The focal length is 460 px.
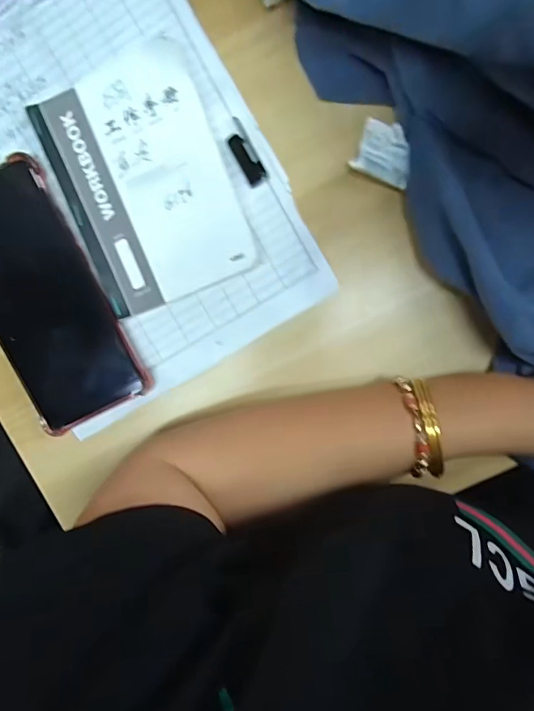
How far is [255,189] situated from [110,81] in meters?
0.105

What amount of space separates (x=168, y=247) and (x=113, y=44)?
128 millimetres

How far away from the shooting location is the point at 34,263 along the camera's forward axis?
0.289 m

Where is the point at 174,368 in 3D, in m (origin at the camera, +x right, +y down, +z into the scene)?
(-0.063, 0.009, 0.304)

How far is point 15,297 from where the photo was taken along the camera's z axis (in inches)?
11.22

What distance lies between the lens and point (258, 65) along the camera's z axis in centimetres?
29.8

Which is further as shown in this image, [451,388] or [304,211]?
[304,211]

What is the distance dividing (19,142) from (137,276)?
4.46 inches

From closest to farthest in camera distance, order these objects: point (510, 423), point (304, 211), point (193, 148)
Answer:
point (510, 423)
point (193, 148)
point (304, 211)

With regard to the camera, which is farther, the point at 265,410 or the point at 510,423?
the point at 265,410

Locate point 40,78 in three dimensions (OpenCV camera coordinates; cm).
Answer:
(-14.3, -17.3, 29.7)

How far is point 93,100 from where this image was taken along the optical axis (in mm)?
286

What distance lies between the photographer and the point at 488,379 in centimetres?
27.0

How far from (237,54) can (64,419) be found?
25.3 cm

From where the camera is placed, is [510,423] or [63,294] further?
[63,294]

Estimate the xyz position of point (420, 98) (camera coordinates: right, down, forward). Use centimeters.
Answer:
(8.4, -14.1, 26.9)

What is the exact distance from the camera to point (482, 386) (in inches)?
10.51

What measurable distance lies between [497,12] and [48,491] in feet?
1.216

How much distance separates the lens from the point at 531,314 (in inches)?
10.70

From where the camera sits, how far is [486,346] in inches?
12.26

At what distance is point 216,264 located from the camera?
0.288 metres

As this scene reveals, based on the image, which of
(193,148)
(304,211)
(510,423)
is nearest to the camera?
(510,423)

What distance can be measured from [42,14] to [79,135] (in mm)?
78
